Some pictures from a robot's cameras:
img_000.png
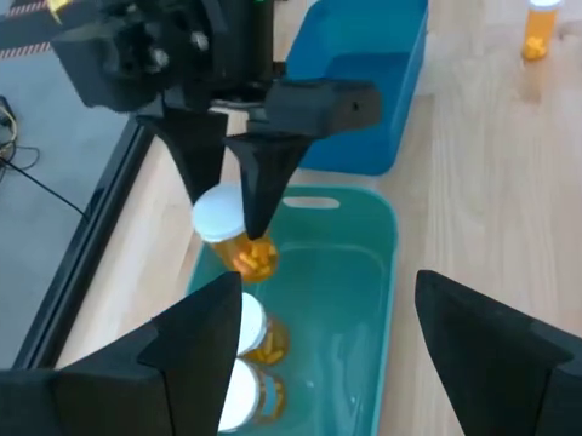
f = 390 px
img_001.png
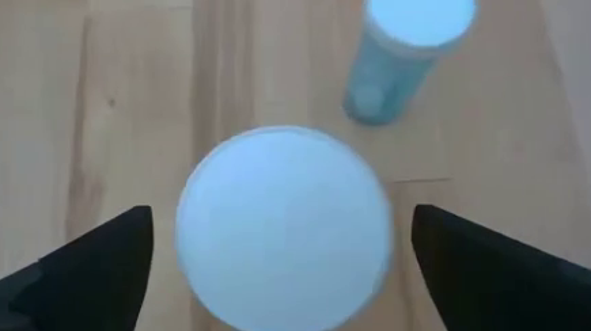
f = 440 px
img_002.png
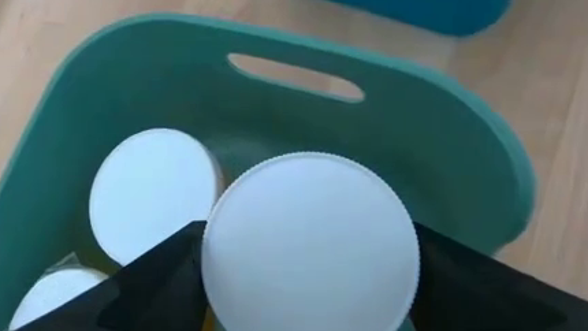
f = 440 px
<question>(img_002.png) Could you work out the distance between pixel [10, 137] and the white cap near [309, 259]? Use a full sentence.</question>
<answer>Pixel [10, 137] and the white cap near [309, 259] sit about 0.229 m from each other.</answer>
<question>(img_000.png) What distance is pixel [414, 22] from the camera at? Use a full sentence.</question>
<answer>The distance from the camera to pixel [414, 22] comes out to 0.403 m.</answer>
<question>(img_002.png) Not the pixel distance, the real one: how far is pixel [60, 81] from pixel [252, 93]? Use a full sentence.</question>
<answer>The segment joining pixel [60, 81] and pixel [252, 93] has a length of 0.063 m.</answer>
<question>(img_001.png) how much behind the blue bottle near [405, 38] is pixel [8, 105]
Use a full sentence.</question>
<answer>The depth gap between the blue bottle near [405, 38] and the farther pixel [8, 105] is 0.057 m.</answer>
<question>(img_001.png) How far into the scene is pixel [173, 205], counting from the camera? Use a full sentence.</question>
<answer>The range from the camera to pixel [173, 205] is 0.158 m.</answer>
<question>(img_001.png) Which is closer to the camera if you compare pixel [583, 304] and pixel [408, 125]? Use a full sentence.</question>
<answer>The nearer to the camera, of pixel [583, 304] and pixel [408, 125], is pixel [583, 304].</answer>
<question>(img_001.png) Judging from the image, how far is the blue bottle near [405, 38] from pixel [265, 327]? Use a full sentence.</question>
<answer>The segment joining the blue bottle near [405, 38] and pixel [265, 327] has a length of 0.074 m.</answer>
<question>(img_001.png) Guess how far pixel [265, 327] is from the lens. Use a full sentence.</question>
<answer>Relative to the camera, pixel [265, 327] sits at a depth of 0.086 m.</answer>
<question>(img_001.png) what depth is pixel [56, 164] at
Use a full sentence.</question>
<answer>Measured from the camera, pixel [56, 164] is 0.160 m away.</answer>
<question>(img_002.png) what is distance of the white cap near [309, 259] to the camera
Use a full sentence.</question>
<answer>In camera coordinates, the white cap near [309, 259] has a depth of 0.091 m.</answer>
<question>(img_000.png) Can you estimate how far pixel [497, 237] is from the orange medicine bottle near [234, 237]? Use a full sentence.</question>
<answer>The vector from the orange medicine bottle near [234, 237] to pixel [497, 237] has a length of 0.210 m.</answer>
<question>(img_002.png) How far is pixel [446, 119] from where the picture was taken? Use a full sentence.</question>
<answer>Pixel [446, 119] has a depth from the camera of 0.114 m.</answer>
